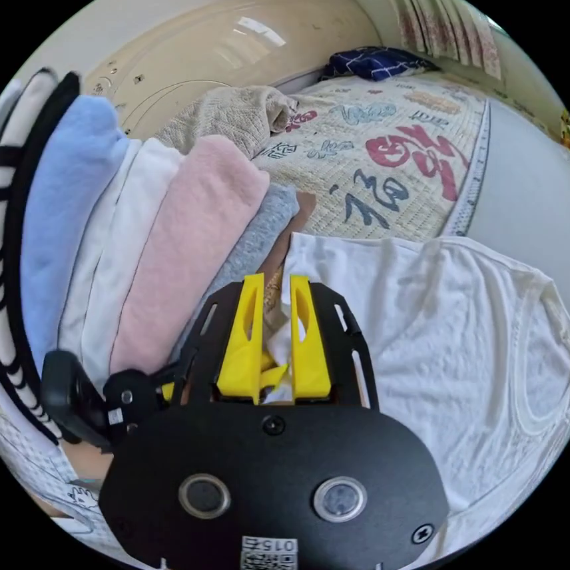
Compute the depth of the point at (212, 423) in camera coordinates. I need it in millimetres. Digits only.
44
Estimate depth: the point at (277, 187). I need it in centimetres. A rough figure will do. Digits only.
20
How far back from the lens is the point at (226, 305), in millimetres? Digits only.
91
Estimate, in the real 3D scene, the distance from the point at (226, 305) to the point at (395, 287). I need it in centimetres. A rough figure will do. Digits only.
17
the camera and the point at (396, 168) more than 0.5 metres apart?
no
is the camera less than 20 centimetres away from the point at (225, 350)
yes
